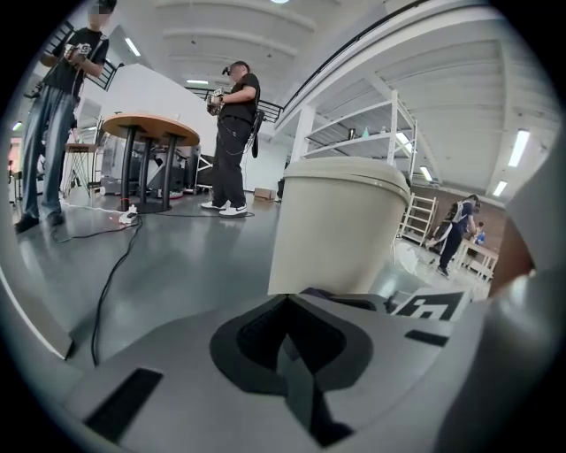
The bin at (340,226) closer than 0.082 m to the lens? (Y/N) Answer: N.
Depth reading at pixel (272,181)? Answer in meters. Roughly is fine. Answer: Around 5.86 m.
Pixel (400,217) is how far from the camera? Answer in meters. Roughly is fine. Answer: Around 0.19 m.
Compute the depth of pixel (170,175) in camera coordinates. Answer in meters. Roughly is fine. Answer: Around 1.02 m.
Pixel (346,112) — depth? Answer in meters. Roughly is fine. Answer: Around 2.45 m.
Between pixel (309,262) and pixel (205,244), which is further from where the shot was taken? Answer: Pixel (205,244).
What's the range from the camera to pixel (399,181)? Answer in meters. Roughly is fine. Answer: Around 0.15 m.
